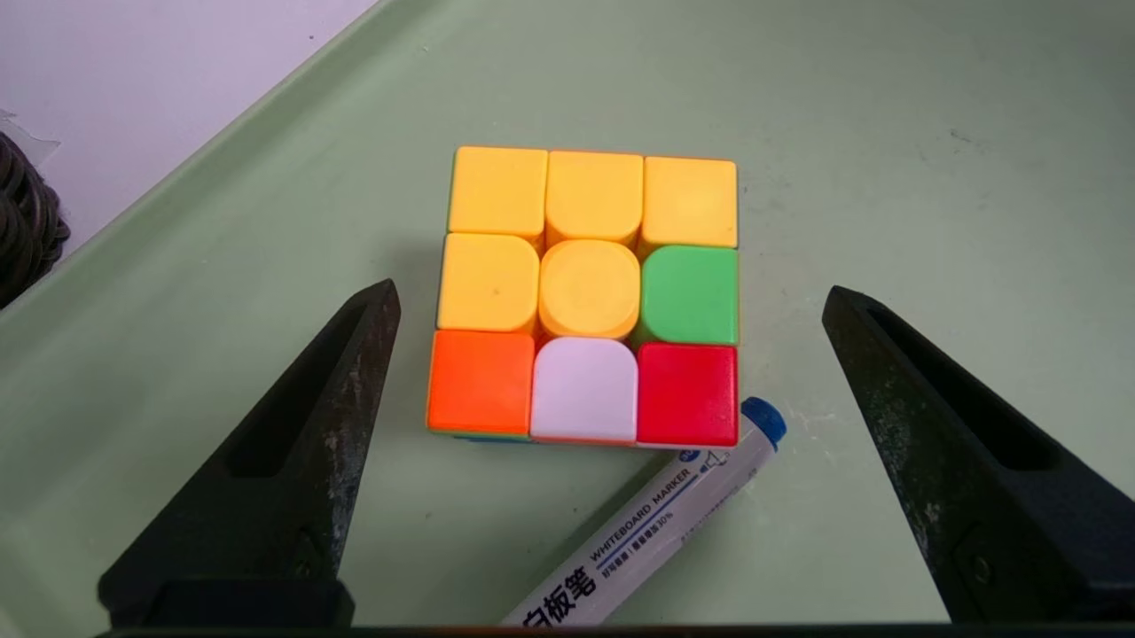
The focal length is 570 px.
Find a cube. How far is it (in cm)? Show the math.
Pixel: (590, 292)
Edges: (539, 286), (640, 291)
Size in the image = sqrt((640 - 539)**2 + (291 - 286)**2) = 101 px
Real size ~ 1.9 cm
Depth = focal length * real size / size in the image = 570 * 1.9 / 101 = 10.7 cm
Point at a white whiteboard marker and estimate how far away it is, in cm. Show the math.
Pixel: (655, 523)
Edges: (626, 503), (674, 554)
Size in the image = sqrt((674 - 626)**2 + (554 - 503)**2) = 70 px
Real size ~ 1.6 cm
Depth = focal length * real size / size in the image = 570 * 1.6 / 70 = 13.0 cm
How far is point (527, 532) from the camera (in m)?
0.148
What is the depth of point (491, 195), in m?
0.109
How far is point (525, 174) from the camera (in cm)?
11.0
